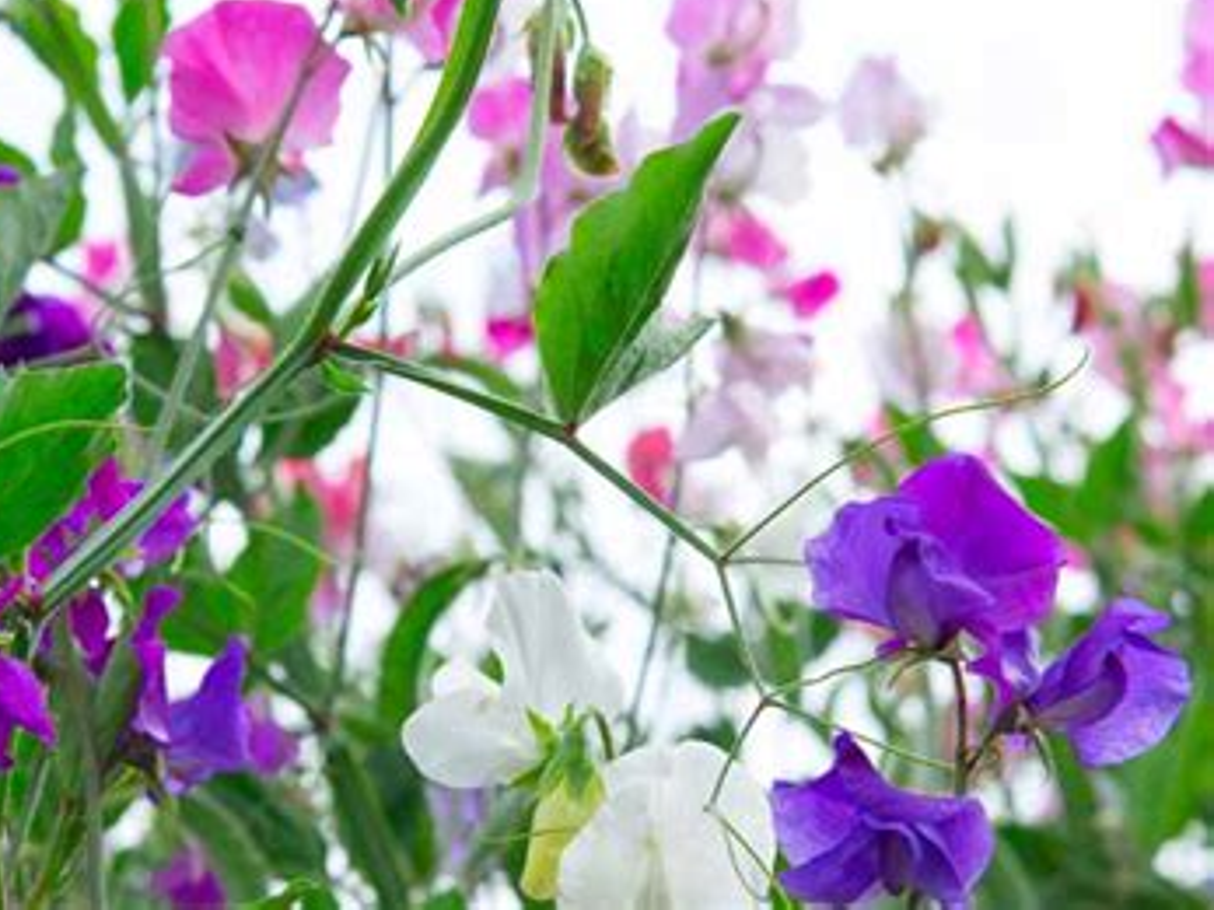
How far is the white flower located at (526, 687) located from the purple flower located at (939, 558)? It comes to 0.087 metres.
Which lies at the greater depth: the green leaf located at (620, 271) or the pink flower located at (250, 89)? The pink flower is deeper.
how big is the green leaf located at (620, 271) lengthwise Roughly 0.052 metres.
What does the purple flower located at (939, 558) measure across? The purple flower located at (939, 558): about 0.039 metres.
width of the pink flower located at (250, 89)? Best guess: 0.036 metres.
